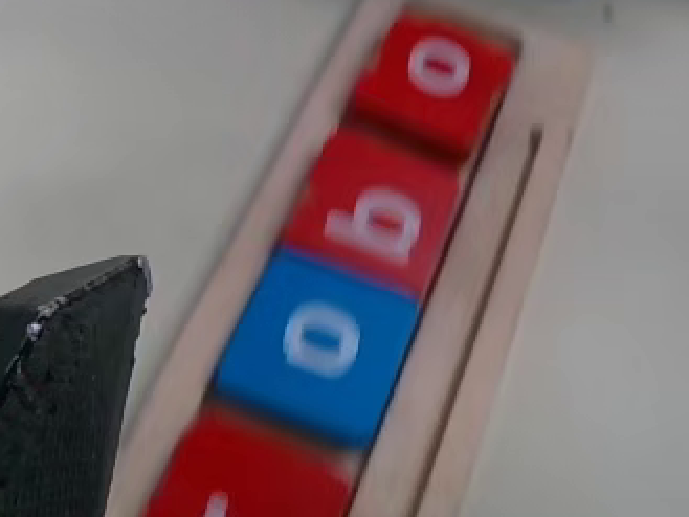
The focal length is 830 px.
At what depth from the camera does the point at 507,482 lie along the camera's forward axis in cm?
15.6

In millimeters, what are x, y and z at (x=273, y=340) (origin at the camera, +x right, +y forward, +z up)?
(-13, 155, -15)

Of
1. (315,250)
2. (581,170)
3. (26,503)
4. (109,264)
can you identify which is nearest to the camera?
(26,503)

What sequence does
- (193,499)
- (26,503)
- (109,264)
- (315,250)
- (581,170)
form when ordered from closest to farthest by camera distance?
(26,503)
(109,264)
(193,499)
(315,250)
(581,170)

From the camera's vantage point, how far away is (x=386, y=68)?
19.2 cm

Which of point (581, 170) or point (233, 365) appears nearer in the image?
point (233, 365)

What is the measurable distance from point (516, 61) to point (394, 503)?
0.368 ft

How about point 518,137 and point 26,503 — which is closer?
point 26,503

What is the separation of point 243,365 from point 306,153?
0.178ft

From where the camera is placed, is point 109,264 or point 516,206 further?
point 516,206

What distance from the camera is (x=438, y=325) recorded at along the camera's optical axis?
0.546 ft

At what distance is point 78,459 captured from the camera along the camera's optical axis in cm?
8.2

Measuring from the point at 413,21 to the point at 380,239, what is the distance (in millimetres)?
65

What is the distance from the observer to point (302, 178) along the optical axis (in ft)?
0.59

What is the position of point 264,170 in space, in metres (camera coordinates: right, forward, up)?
(-0.018, 0.186, 0.020)

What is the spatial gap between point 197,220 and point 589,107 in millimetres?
98

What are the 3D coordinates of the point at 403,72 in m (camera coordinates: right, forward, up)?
(0.014, 0.192, 0.044)

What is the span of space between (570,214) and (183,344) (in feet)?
0.29

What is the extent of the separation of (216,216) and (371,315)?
43 mm

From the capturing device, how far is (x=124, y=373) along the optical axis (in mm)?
98

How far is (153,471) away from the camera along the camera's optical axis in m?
0.15

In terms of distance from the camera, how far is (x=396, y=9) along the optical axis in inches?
8.26

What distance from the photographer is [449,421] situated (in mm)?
157
